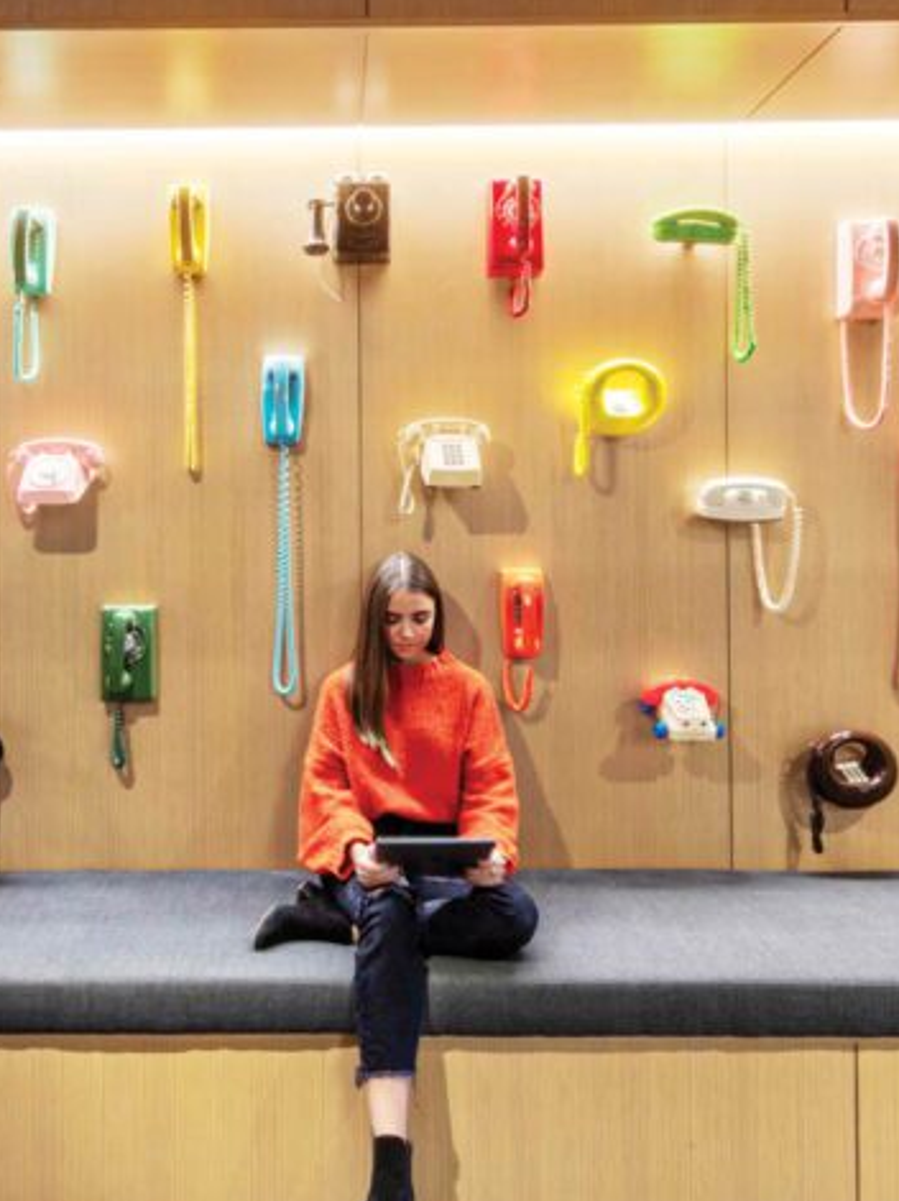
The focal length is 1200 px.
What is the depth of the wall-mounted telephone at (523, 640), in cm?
310.4
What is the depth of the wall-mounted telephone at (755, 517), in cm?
311.5
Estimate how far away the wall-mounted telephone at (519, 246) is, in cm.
311.9
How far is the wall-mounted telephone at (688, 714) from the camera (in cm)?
304.4
